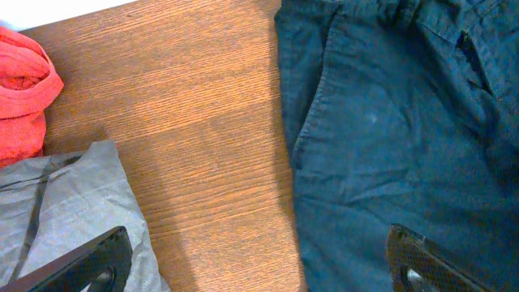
in-plane offset from the gripper axis to the red cloth at x=31, y=84 (m) ... 0.224 left, 0.014 up
delta to the navy cloth at x=399, y=68 (gripper frame) (m) ... 0.147 right, 0.025 up, 0.213 forward
jaw tip to the grey garment at x=67, y=199 distance (m) ... 0.205
